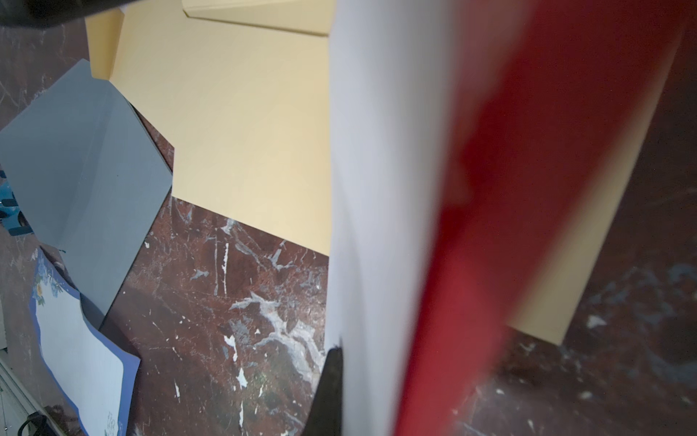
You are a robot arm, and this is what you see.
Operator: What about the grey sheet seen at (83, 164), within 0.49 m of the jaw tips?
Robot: yes
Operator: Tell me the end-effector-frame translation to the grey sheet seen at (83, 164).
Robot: 0.248 m left / 0.028 m up / 0.166 m forward
